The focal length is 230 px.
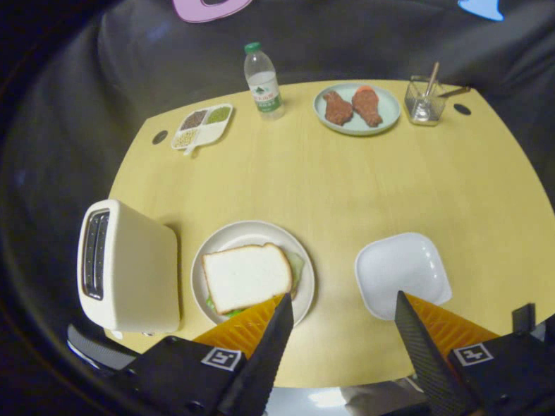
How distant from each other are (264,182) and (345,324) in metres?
0.31

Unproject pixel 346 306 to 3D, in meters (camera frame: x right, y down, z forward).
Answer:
(0.089, 0.162, 0.291)

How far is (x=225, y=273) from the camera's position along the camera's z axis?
1.091 ft

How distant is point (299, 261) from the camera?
0.32 metres

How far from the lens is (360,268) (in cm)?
30.8

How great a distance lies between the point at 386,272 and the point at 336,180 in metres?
0.20

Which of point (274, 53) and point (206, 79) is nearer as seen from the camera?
point (274, 53)

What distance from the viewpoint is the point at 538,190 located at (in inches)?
9.93

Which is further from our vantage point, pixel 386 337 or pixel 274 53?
pixel 274 53

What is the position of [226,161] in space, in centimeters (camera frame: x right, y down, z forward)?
(-11.7, -11.3, 49.2)

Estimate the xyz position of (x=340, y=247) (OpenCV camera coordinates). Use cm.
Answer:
(9.3, 6.9, 33.6)

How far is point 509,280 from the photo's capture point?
21.5cm

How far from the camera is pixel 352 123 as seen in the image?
17.87 inches

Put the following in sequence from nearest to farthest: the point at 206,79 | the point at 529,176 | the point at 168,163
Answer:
1. the point at 529,176
2. the point at 168,163
3. the point at 206,79

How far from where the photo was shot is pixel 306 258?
32.0 cm

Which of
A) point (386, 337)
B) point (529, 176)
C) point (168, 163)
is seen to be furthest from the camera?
point (168, 163)

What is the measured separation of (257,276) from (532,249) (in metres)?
0.49

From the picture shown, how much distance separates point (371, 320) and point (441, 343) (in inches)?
9.51

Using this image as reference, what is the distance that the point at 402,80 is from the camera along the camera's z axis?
594 millimetres

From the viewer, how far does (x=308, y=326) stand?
0.29 metres

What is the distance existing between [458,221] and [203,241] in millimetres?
450

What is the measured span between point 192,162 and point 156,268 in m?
0.30

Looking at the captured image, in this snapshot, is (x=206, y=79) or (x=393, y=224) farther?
(x=206, y=79)
